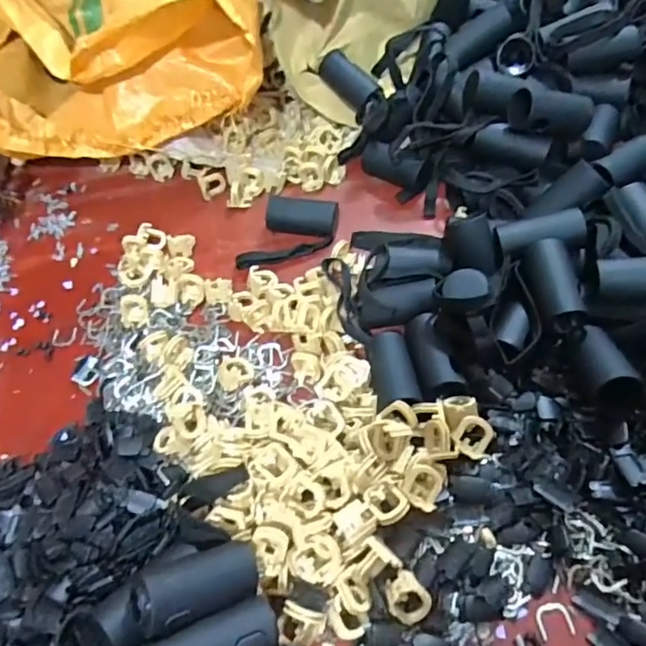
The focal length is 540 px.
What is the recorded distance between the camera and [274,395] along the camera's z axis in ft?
1.317

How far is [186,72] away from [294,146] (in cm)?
12.3

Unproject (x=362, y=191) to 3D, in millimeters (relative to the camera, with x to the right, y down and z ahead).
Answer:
(37, -125, 511)

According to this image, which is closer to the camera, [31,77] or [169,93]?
[169,93]

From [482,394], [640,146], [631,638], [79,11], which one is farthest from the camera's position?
[79,11]

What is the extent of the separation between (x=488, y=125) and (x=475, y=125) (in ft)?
0.034

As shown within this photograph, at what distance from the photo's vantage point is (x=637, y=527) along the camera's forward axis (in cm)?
31.1

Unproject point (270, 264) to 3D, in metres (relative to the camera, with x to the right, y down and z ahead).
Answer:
(-0.046, -0.051, 0.470)

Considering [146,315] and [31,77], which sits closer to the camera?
[146,315]

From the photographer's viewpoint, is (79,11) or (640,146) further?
(79,11)

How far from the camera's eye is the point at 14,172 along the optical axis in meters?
0.569

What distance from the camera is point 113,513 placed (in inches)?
13.40

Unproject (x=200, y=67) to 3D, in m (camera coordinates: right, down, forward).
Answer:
(-0.115, -0.240, 0.509)

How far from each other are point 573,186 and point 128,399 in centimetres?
37.1

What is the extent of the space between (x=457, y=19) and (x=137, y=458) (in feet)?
1.649

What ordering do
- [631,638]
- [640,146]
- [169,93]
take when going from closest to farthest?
[631,638]
[640,146]
[169,93]

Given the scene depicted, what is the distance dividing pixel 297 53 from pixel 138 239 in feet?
0.777

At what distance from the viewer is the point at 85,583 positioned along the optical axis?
30.7 cm

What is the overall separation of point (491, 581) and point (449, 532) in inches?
1.36

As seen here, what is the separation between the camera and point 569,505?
328mm

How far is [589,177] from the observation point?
0.406 meters

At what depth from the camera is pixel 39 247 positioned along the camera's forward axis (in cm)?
50.9

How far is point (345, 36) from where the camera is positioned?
52.1 centimetres
